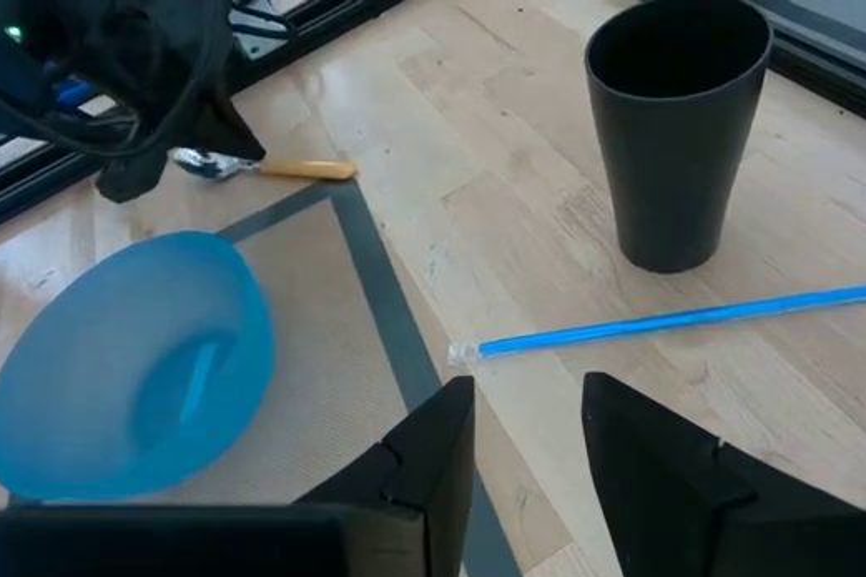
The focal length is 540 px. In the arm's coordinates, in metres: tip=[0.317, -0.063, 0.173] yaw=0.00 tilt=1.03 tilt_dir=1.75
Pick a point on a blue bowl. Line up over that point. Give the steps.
Blue bowl: at (130, 384)
Spot straight below the gripper: (611, 563)
Gap right in the image ≈ -0.306 m
Gap up in the image ≈ 0.126 m
Image right, in the arm's axes = (cos(yaw), sin(yaw)) = (cos(0.00), sin(0.00)) = (1.000, 0.000)
Image up, in the arm's axes = (-sin(yaw), cos(yaw)) = (0.000, 1.000)
Move = gap right × image right + gap up × image up = -0.306 × (1.000, 0.000) + 0.126 × (0.000, 1.000) = (-0.306, 0.126) m
Goal = tip + move = (0.317, -0.063) + (-0.306, 0.126) = (0.011, 0.063) m
Distance to move = √((-0.306)² + 0.126²) = 0.331 m
Lined up before the move (within 0.02 m)? 0.331 ≥ 0.02, so no
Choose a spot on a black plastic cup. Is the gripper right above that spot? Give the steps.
Black plastic cup: at (677, 52)
Spot straight below the gripper: (611, 563)
Gap right in the image ≈ 0.074 m
Gap up in the image ≈ 0.207 m
Image right, in the arm's axes = (cos(yaw), sin(yaw)) = (cos(0.00), sin(0.00)) = (1.000, 0.000)
Image up, in the arm's axes = (-sin(yaw), cos(yaw)) = (0.000, 1.000)
Move = gap right × image right + gap up × image up = 0.074 × (1.000, 0.000) + 0.207 × (0.000, 1.000) = (0.074, 0.207) m
Goal = tip + move = (0.317, -0.063) + (0.074, 0.207) = (0.391, 0.144) m
Distance to move = √(0.074² + 0.207²) = 0.220 m
Lined up (within 0.02 m)? 0.220 ≥ 0.02, so no
